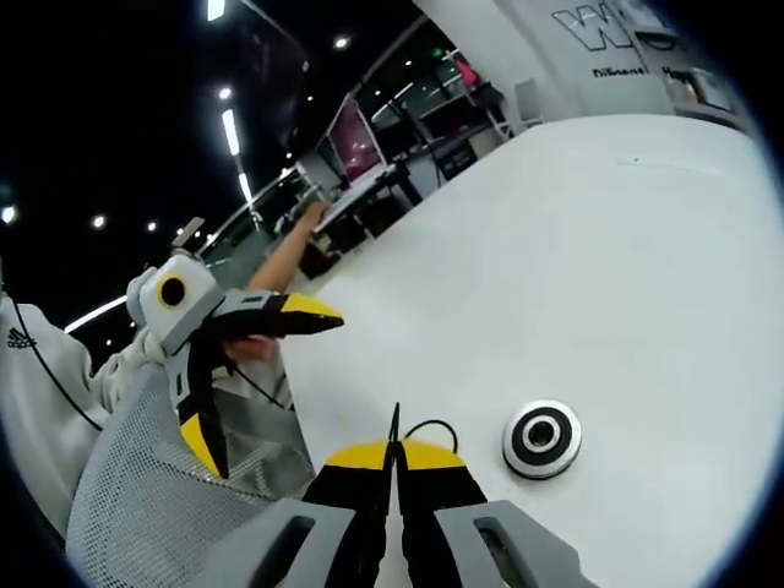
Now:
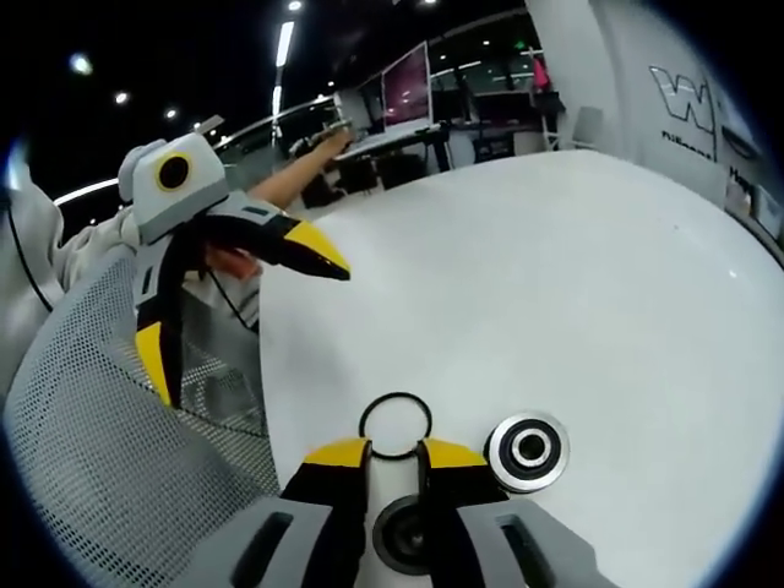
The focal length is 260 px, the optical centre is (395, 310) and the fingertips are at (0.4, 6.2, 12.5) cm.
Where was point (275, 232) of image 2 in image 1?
[273, 310]
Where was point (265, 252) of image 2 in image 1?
[272, 330]
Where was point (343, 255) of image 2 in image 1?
[334, 307]
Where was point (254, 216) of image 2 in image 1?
[252, 304]
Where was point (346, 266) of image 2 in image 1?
[337, 314]
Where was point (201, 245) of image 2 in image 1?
[219, 343]
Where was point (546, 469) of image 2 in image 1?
[559, 451]
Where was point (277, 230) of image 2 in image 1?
[275, 308]
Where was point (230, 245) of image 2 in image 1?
[243, 335]
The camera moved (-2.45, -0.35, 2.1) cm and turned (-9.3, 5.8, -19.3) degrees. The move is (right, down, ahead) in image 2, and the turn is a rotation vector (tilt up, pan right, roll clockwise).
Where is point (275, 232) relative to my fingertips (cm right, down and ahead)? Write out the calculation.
In image 1: (273, 310)
Lens distortion: large, but it has little effect on this depth
With the camera's turn undone = (273, 310) rotated by (9.3, -5.8, 19.3) degrees = (251, 218)
Shift in x = 251 − 275 = -24 px
Pixels from centre = 251 − 395 = -144 px
Depth = (focal length × move right − pixels from centre × move ahead) / shift = (260 × (-2.45) − (-144) × 2.1) / (-24) = (-637 − (-302.4)) / (-24) = -334.6 / (-24) = 13.9 cm
Right of the camera ≈ -7.2 cm
Down from the camera ≈ -4.7 cm
From the fingertips = (right, down, depth) − fingertips = (-7.2, -4.7, 13.9) − (0.4, 6.2, 12.5) = (-7.6, -10.9, 1.4) cm
Between the fingers? no
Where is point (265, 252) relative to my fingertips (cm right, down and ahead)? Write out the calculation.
In image 1: (272, 330)
Lens distortion: too large to triangulate
Depth ≈ 15.5 cm
Right of the camera ≈ -8.7 cm
Down from the camera ≈ -3.8 cm
From the fingertips = (right, down, depth) − fingertips = (-8.7, -3.8, 15.5) − (0.4, 6.2, 12.5) = (-9.1, -10.0, 3.0) cm
Between the fingers? no
